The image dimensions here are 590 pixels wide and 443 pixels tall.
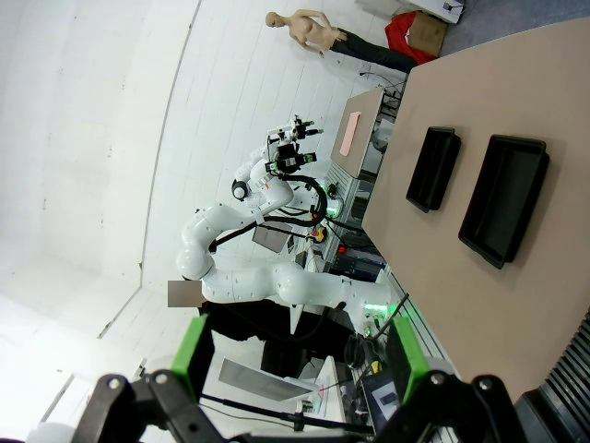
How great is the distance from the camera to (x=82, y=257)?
353.6 centimetres

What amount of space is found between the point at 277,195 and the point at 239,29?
294.3 cm

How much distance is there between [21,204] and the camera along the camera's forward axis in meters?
3.240

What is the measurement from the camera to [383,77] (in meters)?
3.384

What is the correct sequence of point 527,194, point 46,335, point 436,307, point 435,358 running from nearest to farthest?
point 527,194
point 436,307
point 435,358
point 46,335

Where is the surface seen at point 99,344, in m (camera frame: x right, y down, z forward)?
(-1.785, 1.037, 2.490)

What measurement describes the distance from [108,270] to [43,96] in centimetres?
237.3

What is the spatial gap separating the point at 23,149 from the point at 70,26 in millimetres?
1658

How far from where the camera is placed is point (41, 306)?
255.4 centimetres

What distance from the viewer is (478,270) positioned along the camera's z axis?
0.485 meters

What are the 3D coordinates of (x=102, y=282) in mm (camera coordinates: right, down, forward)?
(-2302, 628, 3428)

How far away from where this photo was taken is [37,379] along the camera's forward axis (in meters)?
1.773

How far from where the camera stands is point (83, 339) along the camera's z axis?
2.452 metres

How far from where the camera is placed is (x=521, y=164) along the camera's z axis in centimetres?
42.2

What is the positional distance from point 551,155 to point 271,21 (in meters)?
3.288

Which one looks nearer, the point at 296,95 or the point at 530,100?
the point at 530,100

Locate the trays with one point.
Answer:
(433, 166)

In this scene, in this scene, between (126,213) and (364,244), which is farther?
(126,213)
